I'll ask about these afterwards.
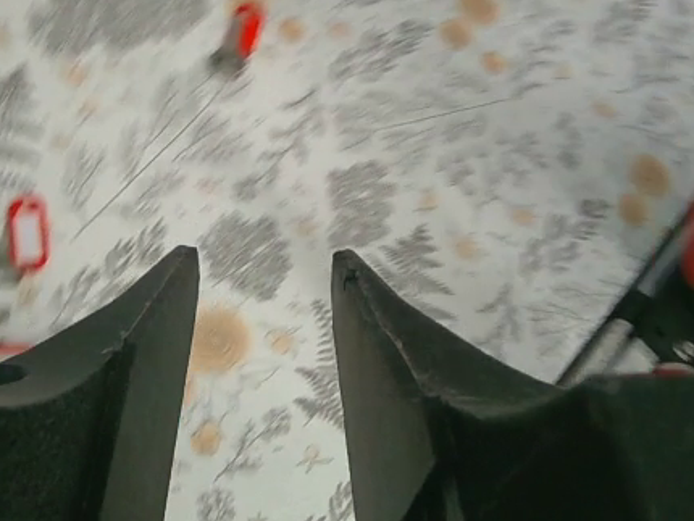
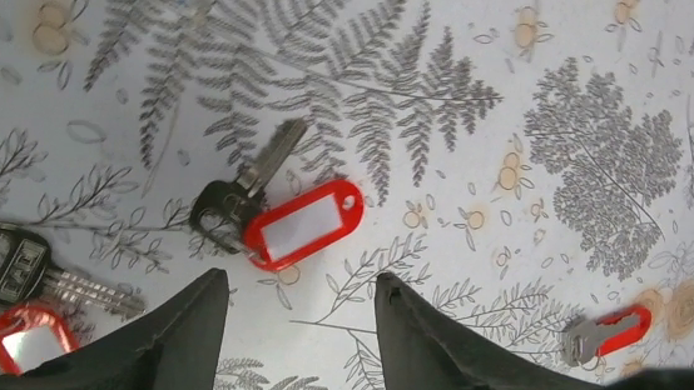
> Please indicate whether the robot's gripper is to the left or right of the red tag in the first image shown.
Right.
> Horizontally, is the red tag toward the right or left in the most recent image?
Left.
